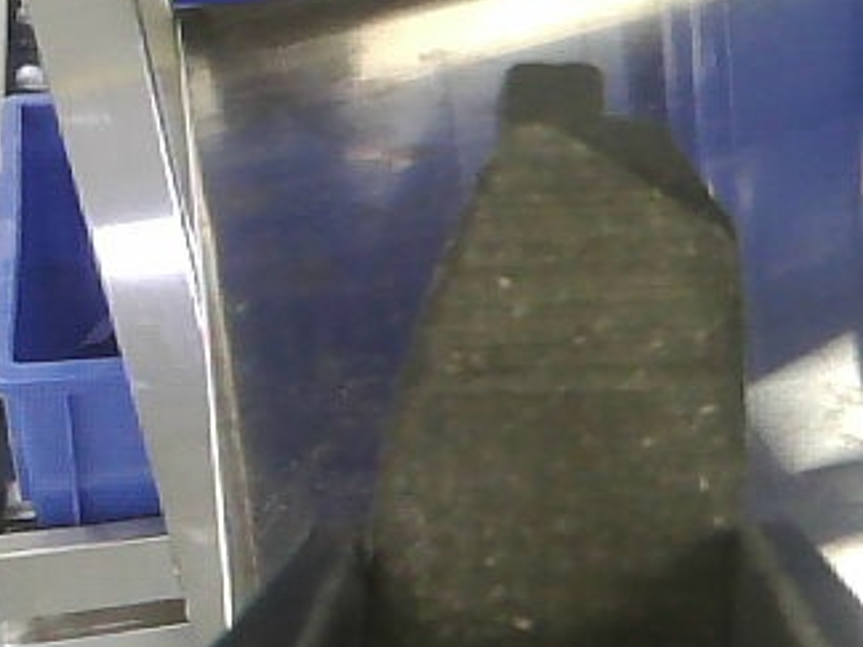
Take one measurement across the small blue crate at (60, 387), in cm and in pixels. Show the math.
Physical size ≈ 26.9 cm
Edge pixels: (0, 166), (97, 520)
Apparent size = √((97 − 0)² + (520 − 166)²) = 367 px
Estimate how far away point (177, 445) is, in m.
0.761
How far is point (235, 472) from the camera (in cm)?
41.2
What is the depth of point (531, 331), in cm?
11.5
